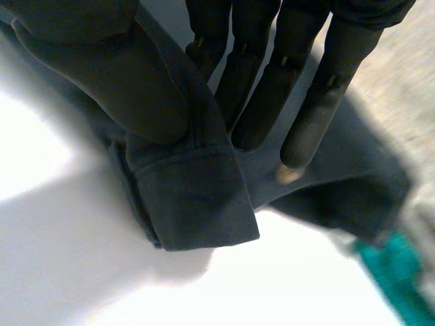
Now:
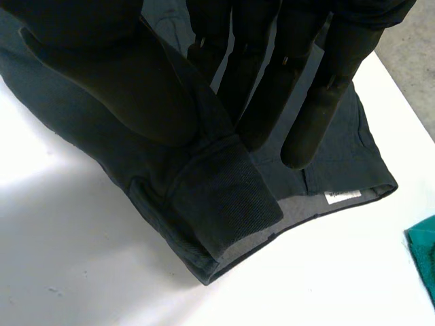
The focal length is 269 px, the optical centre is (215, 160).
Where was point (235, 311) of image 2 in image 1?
out of view
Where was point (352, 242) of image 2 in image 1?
[299, 280]
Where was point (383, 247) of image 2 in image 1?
[334, 273]
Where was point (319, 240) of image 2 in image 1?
[255, 292]
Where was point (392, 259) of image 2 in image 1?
[347, 285]
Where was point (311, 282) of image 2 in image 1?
out of view
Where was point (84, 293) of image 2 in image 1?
out of view
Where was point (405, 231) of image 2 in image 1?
[350, 245]
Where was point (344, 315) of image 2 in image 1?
out of view
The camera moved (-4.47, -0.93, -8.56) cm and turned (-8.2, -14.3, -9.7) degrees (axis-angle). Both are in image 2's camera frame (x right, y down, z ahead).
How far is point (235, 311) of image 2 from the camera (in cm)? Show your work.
Same point in image 1: out of view, so can't triangulate
Estimated depth ≈ 18.7 cm
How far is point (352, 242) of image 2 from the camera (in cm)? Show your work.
Same point in image 1: (299, 280)
Lens distortion: small
With the camera's turn undone = (299, 280) rotated by (8.2, 14.3, 9.7) degrees = (352, 265)
Shift in y = 265 − 242 = 23 px
Pixels from centre = 265 − 160 = 105 px
Depth = (focal length × move down − pixels from centre × move ahead) / shift = (269 × (-0.93) − 105 × (-8.56)) / 23 = (-250.17 − (-898.8)) / 23 = 648.63 / 23 = 28.2 cm
